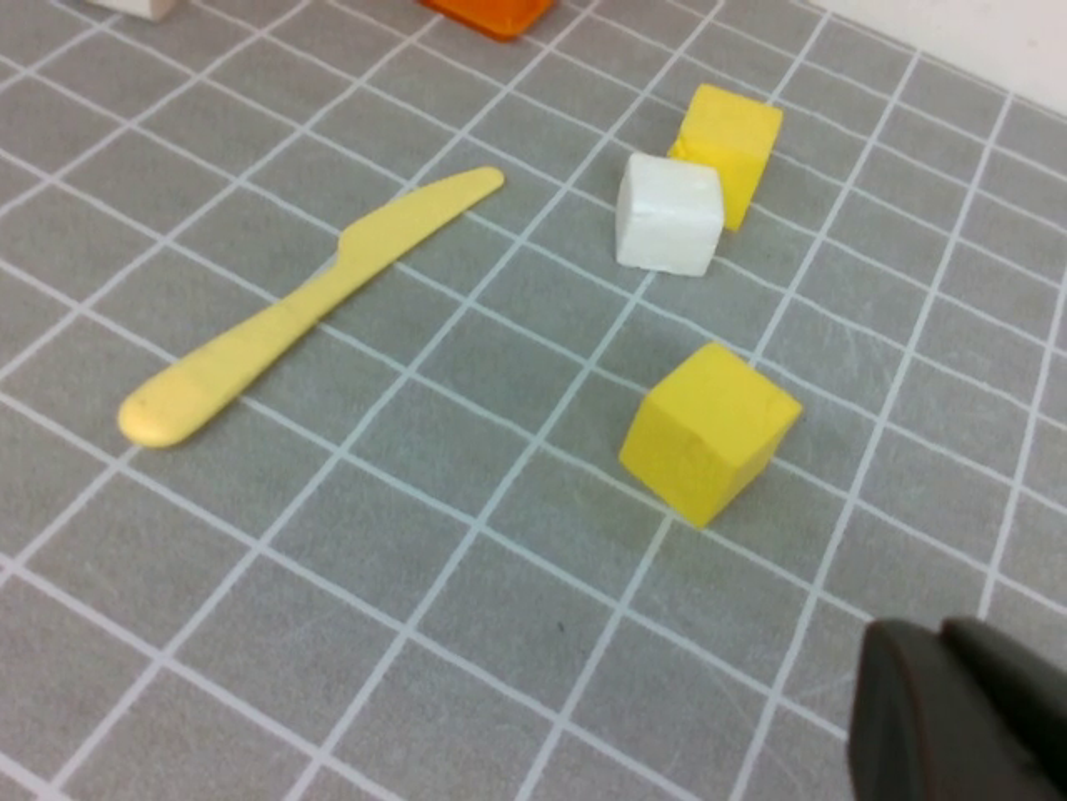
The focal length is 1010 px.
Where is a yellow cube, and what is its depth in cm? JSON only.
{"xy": [712, 421], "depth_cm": 29.6}
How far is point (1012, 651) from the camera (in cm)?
10.5
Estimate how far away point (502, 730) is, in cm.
26.7
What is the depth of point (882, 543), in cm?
32.6
